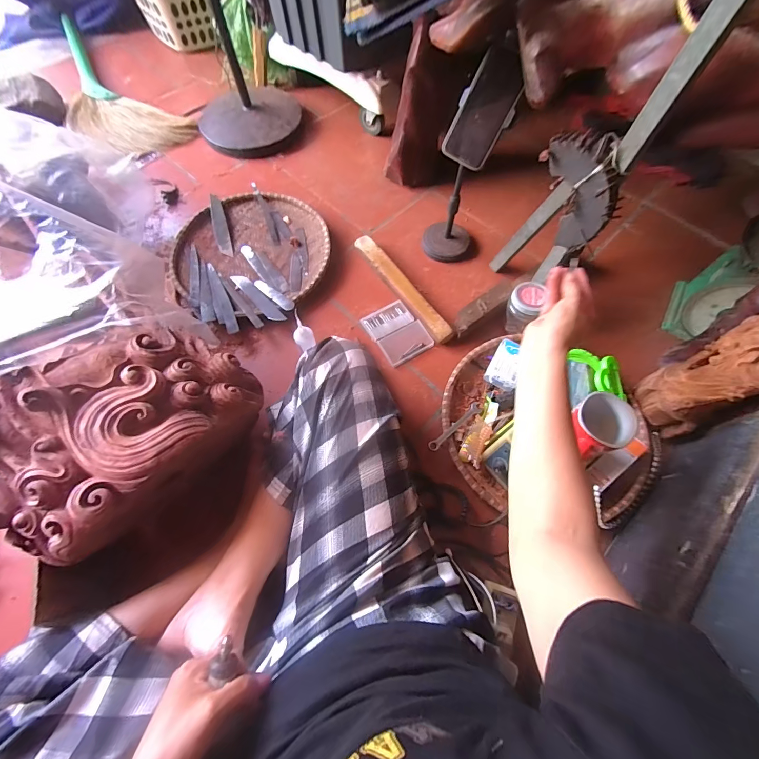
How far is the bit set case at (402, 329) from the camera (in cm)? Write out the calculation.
Opposite edges: (380, 308), (416, 356)
Real span parallel to the image plane ≈ 11.9 cm
Apparent span = √((416 - 380)² + (356 - 308)²) = 60 px
Focal length ≈ 360 px
Depth = focal length × real span / apparent span = 360 × 11.9 / 60 = 71.4 cm
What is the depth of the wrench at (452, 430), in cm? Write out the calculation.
Opposite edges: (430, 450), (481, 403)
Real span parallel to the image plane ≈ 12.0 cm
Apparent span = √((481 - 430)² + (450 - 403)²) = 69 px
Depth = focal length × real span / apparent span = 360 × 12.0 / 69 = 62.6 cm
